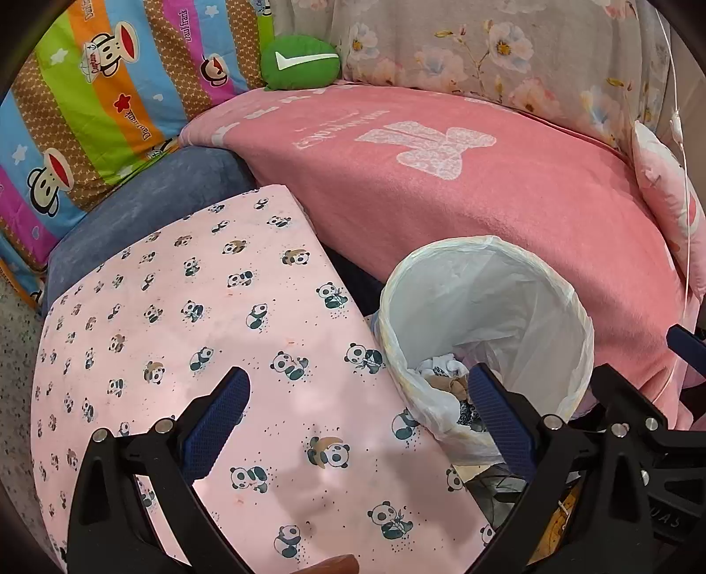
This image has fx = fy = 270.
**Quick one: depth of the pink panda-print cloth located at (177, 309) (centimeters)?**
The camera is 28.8cm from the pink panda-print cloth located at (177, 309).

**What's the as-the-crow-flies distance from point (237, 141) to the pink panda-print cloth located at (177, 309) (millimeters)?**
515mm

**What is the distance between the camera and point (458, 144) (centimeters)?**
About 44.5cm from the camera.

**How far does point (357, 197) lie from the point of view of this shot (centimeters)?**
43.8cm.

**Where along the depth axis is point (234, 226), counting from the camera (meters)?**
Roughly 0.383m.

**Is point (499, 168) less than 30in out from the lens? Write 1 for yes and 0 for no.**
1

